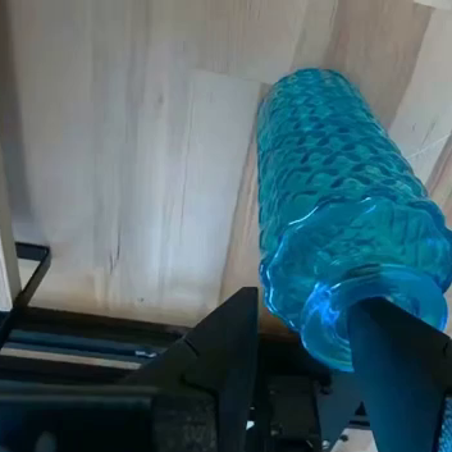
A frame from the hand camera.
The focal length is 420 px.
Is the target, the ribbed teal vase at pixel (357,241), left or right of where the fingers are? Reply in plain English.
Relative to my fingers, the ribbed teal vase at pixel (357,241) is on my right.
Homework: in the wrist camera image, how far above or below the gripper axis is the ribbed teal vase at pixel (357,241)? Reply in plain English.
In the wrist view, the vertical jog that puts the tool tip in line with the ribbed teal vase at pixel (357,241) is 2.1 centimetres up.
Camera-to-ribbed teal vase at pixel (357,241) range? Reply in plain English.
Along the camera's viewing axis, the ribbed teal vase at pixel (357,241) is 9.7 centimetres out.
